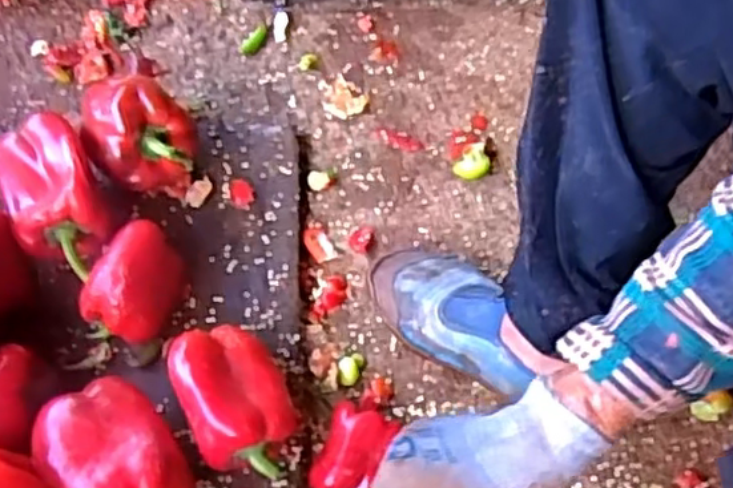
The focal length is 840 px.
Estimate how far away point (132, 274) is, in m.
0.664
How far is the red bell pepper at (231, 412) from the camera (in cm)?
65.8
